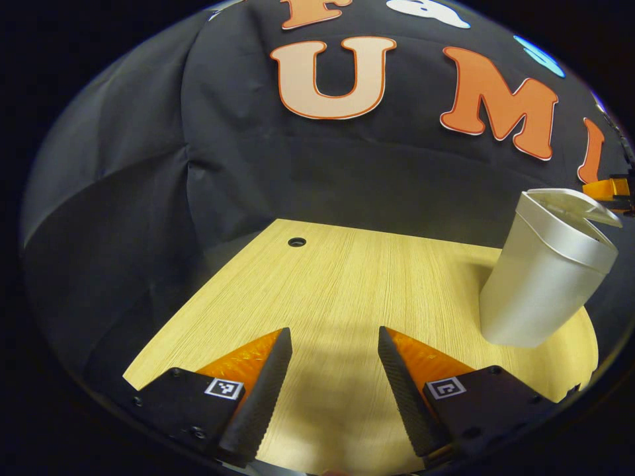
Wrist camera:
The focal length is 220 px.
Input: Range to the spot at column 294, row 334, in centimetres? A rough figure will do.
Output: 36 centimetres.
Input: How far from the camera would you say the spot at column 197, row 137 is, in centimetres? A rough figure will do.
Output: 45 centimetres.
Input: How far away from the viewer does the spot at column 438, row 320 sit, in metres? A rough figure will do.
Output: 0.36 metres.
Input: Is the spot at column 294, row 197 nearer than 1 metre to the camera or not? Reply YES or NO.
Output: YES.
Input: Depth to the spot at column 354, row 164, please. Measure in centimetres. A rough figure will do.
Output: 52 centimetres.
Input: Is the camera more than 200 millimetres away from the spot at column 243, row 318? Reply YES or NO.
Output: YES.
